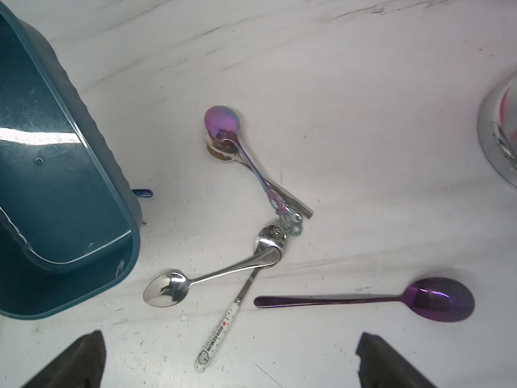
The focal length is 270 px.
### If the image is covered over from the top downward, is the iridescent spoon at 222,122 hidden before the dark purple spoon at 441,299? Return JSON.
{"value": "yes"}

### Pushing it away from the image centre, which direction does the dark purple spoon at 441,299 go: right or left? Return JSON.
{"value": "right"}

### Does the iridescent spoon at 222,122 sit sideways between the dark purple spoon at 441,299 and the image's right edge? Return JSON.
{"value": "no"}

